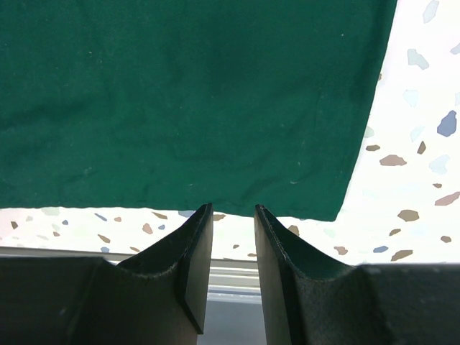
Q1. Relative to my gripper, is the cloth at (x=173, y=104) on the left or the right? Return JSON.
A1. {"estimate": "left"}

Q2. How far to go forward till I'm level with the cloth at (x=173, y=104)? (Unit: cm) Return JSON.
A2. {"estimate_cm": 9.2}

